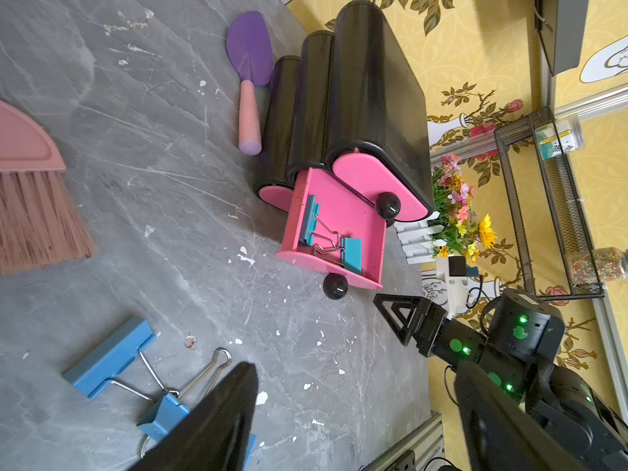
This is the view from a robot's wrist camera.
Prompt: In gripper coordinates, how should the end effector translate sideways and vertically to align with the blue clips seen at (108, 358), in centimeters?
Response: left by 17.8 cm, then down by 7.8 cm

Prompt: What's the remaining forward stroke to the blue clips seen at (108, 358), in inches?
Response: ~2.7 in

